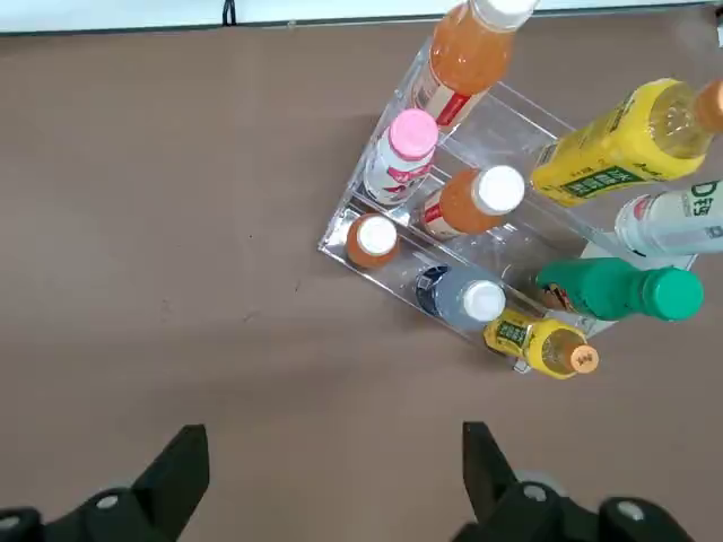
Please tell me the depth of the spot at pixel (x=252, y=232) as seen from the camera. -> 0.63 meters from the camera.
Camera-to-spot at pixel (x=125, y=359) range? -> 0.63 meters, roughly.
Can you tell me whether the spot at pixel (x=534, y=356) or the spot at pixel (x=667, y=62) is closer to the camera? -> Should be the spot at pixel (x=534, y=356).
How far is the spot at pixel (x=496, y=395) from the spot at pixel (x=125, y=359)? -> About 0.54 meters apart.
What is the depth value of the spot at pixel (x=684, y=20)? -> Maybe 0.66 meters.
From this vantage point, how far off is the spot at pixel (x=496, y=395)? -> Depth: 0.65 meters.
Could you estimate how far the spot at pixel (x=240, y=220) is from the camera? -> About 0.63 meters.
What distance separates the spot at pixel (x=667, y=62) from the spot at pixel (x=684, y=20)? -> Around 0.07 meters, point to point.
